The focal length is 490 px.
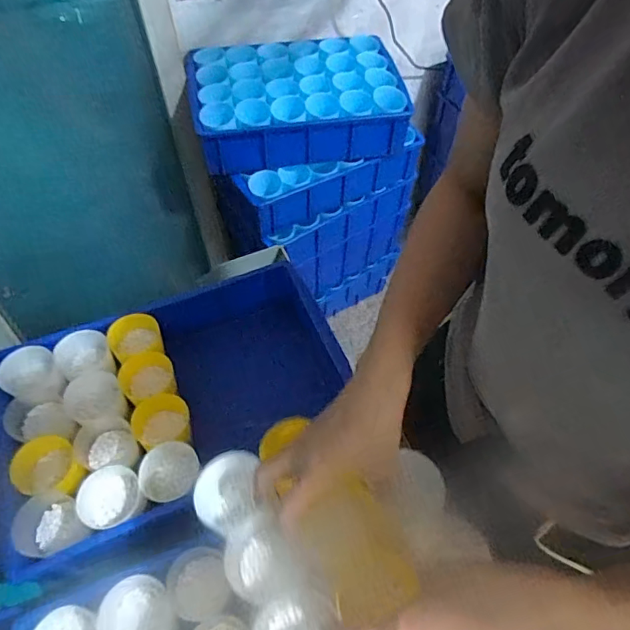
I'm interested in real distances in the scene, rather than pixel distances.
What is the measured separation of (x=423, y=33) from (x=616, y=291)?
46.27 inches

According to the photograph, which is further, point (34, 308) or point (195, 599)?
point (34, 308)

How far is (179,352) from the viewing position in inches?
27.87

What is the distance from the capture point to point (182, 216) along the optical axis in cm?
113.3

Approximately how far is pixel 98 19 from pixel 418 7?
0.703 meters

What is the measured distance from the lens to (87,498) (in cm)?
55.5

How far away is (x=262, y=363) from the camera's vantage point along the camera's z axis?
2.417 feet

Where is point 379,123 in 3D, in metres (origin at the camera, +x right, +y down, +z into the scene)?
(0.120, -0.359, 0.899)

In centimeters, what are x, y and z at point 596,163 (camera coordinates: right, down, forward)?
(12.3, -6.7, 21.0)

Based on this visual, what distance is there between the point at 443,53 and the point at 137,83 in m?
0.779

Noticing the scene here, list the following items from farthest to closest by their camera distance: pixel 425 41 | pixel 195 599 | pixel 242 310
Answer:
pixel 425 41
pixel 242 310
pixel 195 599

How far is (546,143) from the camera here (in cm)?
22.7

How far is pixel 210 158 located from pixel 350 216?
33.0 centimetres

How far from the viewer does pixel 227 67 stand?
90.3cm

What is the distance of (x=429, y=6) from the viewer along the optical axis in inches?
44.04

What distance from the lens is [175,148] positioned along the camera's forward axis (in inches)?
40.17

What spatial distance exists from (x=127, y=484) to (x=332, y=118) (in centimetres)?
66.8

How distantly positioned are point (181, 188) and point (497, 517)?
909mm

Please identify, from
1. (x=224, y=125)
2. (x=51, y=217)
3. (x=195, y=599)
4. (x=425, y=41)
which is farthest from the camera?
(x=425, y=41)

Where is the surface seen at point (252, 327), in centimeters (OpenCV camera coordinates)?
(-9.1, 1.7, 74.2)

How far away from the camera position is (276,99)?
2.869ft

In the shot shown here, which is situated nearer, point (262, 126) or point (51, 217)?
point (262, 126)

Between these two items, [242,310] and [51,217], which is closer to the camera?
[242,310]
